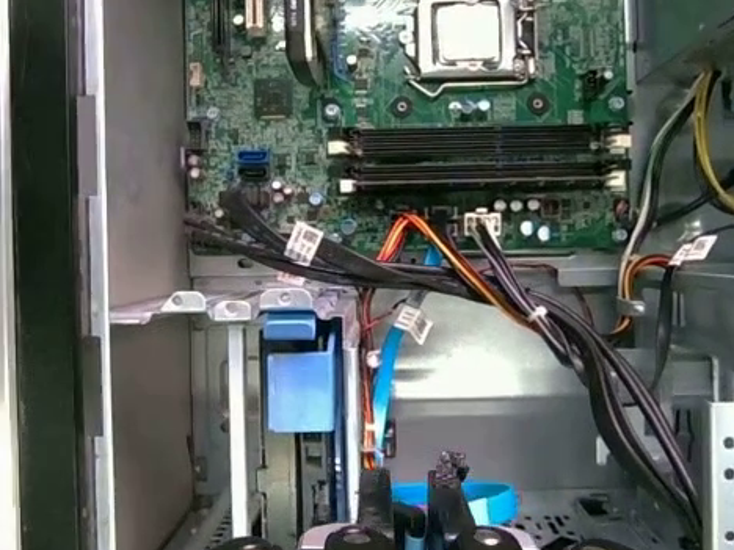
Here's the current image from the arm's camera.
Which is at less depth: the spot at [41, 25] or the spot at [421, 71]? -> the spot at [41, 25]
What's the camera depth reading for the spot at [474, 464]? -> 36.3 cm
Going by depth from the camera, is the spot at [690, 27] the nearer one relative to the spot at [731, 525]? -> nope
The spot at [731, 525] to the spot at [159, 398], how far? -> 24.5 cm
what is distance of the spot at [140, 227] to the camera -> 27.6 cm
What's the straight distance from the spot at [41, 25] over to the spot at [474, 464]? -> 30.3 cm
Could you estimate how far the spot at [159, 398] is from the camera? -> 30.8 cm
